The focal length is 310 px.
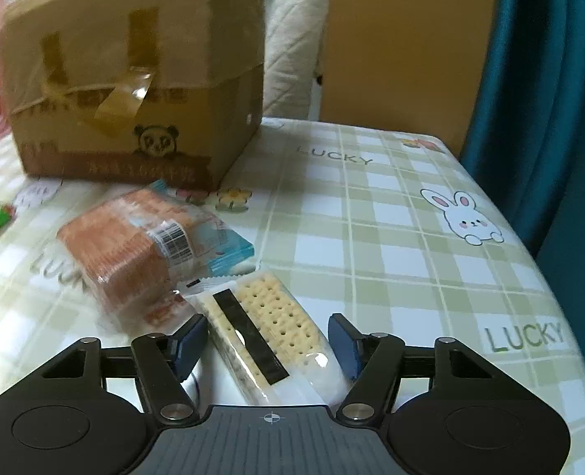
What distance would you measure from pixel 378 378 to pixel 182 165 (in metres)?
0.25

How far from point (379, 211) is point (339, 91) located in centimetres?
41.6

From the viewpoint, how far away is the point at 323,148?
14.99 inches

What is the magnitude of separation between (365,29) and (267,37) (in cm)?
36.7

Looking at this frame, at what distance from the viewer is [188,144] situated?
0.820ft

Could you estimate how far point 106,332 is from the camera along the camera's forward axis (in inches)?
6.11

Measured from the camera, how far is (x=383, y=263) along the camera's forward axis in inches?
8.75

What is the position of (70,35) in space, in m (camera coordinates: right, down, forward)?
(-0.196, -0.188, 0.179)

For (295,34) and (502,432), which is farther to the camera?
(295,34)

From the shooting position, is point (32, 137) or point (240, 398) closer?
point (240, 398)

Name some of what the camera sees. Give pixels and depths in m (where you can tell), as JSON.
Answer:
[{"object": "orange biscuit pack", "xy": [138, 245], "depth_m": 0.148}, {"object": "tablecloth", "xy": [386, 225], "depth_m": 0.260}, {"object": "teal curtain", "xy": [539, 84]}]

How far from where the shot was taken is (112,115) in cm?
18.5

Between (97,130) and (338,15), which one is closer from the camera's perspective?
(97,130)

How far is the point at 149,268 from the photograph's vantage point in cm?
14.6

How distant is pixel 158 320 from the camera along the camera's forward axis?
152mm

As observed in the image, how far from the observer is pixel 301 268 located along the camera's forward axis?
8.35 inches

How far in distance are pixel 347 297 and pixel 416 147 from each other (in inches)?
12.96

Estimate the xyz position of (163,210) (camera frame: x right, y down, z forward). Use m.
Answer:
(-0.078, -0.017, 0.176)
